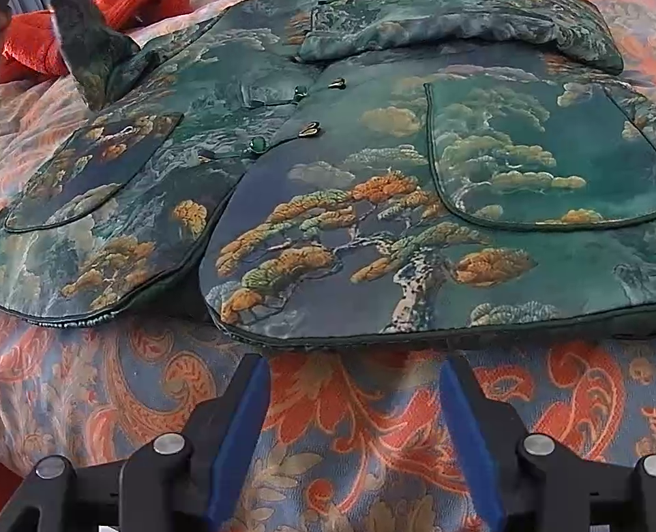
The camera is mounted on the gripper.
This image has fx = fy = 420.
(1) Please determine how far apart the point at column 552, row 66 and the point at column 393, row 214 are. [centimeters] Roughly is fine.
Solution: 22 centimetres
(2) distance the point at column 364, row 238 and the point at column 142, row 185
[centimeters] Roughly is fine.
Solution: 15 centimetres
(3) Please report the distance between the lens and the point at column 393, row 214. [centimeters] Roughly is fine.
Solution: 18 centimetres
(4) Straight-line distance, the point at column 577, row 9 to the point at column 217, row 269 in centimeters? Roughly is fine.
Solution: 46 centimetres
